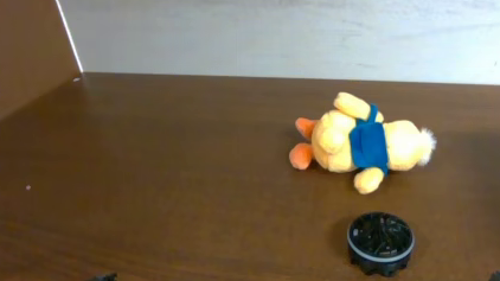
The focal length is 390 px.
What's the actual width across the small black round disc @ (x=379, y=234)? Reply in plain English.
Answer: The width across the small black round disc @ (x=379, y=234) works out to 5.0cm.
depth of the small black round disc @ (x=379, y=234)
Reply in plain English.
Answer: The range from the camera to the small black round disc @ (x=379, y=234) is 30.7cm.
